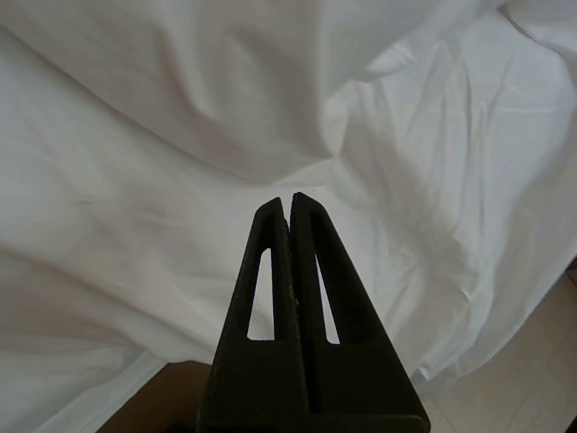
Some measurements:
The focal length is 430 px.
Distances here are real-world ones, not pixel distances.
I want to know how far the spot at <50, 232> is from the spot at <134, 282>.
From the spot at <50, 232> to the spot at <134, 282> it is 3.7 centimeters.
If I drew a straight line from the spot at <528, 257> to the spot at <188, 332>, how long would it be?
Going straight from the spot at <528, 257> to the spot at <188, 332> covers 23.2 centimeters.
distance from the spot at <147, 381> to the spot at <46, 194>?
A string stretched from the spot at <147, 381> to the spot at <46, 194> would measure 13.3 centimeters.
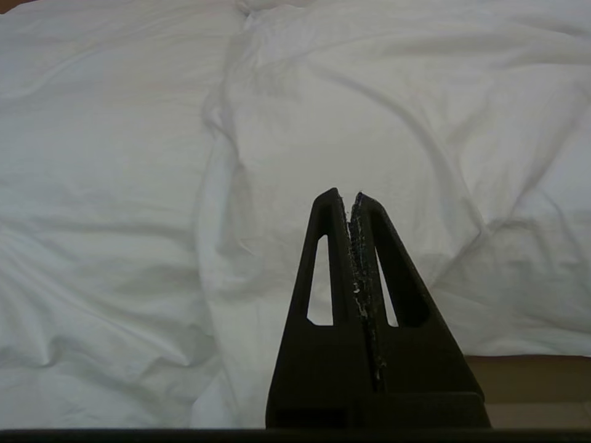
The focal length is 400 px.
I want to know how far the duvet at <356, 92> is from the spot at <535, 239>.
From the duvet at <356, 92> to the spot at <535, 239> it is 25.0 centimeters.
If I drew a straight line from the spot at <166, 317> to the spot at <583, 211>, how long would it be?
Going straight from the spot at <166, 317> to the spot at <583, 211> covers 46.7 centimeters.
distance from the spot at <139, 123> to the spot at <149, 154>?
A string stretched from the spot at <139, 123> to the spot at <149, 154> would measure 6.1 centimeters.
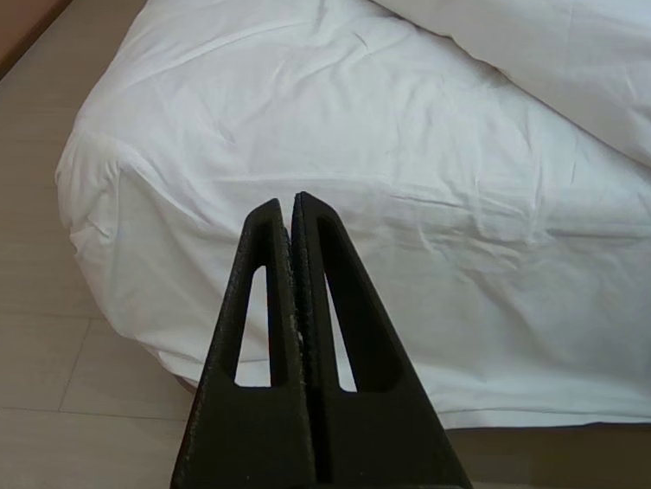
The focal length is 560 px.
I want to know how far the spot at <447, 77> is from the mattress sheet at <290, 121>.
From the spot at <447, 77> to the mattress sheet at <290, 121> it is 16.1 centimeters.
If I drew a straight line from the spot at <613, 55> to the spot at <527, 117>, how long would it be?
Going straight from the spot at <613, 55> to the spot at <527, 117> covers 7.3 centimeters.
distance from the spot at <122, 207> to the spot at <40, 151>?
A string stretched from the spot at <122, 207> to the spot at <40, 151> would measure 104.9 centimeters.
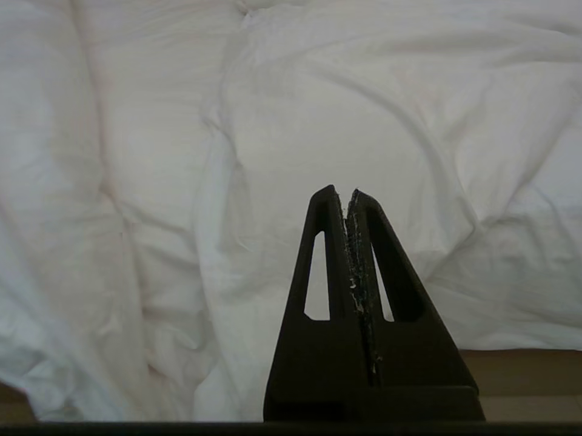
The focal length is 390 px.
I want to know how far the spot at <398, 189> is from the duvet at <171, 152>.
From the spot at <398, 189> to the duvet at <171, 152> it is 25.5 centimeters.
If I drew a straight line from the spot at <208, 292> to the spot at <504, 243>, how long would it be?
Going straight from the spot at <208, 292> to the spot at <504, 243> covers 31.9 centimeters.
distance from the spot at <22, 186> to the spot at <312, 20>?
A string stretched from the spot at <22, 186> to the spot at <312, 20> would measure 39.4 centimeters.
